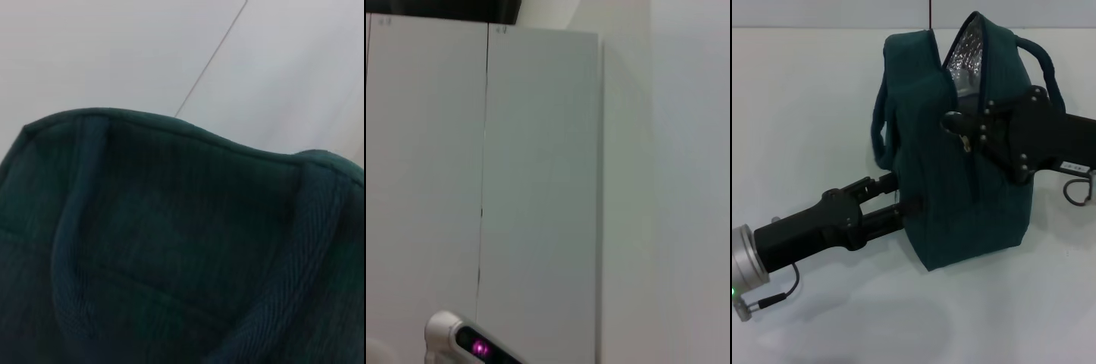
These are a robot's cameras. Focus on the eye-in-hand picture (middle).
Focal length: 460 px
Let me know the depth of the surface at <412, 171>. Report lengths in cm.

It's roughly 136.3 cm from the lens.

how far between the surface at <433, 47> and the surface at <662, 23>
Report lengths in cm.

About 71.9 cm, straight-line.

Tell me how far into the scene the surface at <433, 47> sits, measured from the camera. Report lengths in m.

1.403 m.

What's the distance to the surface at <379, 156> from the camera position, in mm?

I'd say 1361 mm.

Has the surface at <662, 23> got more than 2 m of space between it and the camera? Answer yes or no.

no

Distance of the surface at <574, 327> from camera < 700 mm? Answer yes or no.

no

